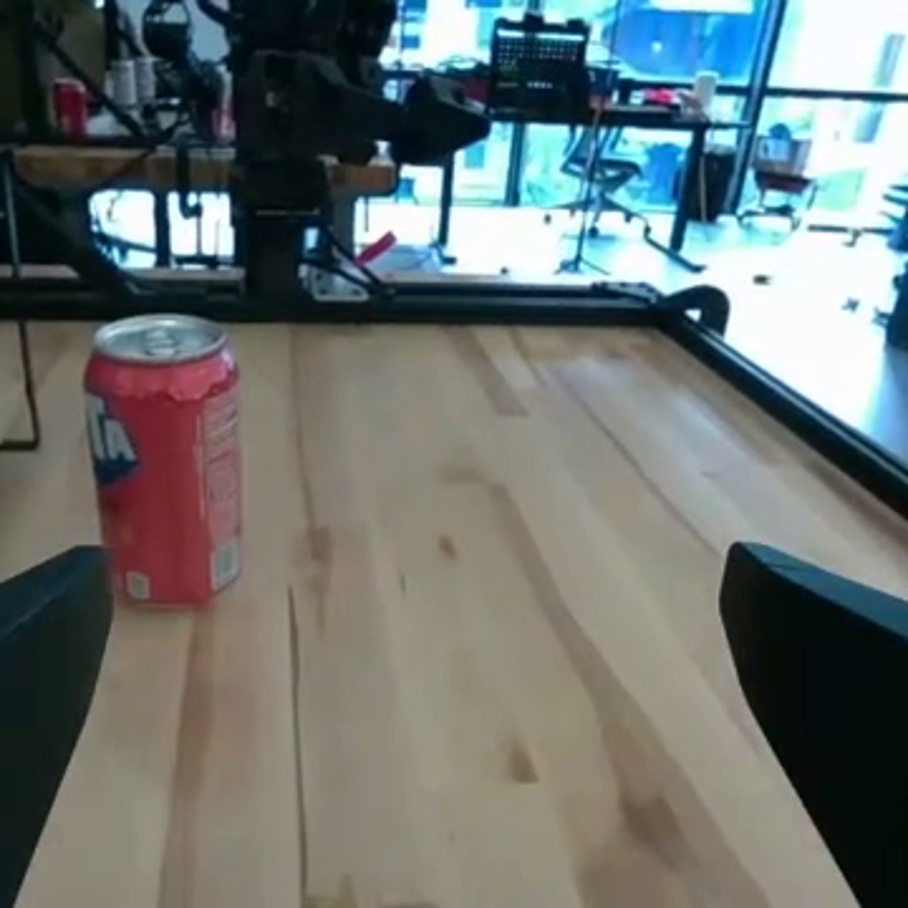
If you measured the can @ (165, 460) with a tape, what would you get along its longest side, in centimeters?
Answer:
13.0 cm or so.
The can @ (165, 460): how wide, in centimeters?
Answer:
6.2 cm or so.
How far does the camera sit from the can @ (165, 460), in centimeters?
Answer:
The can @ (165, 460) sits about 33.5 cm away.
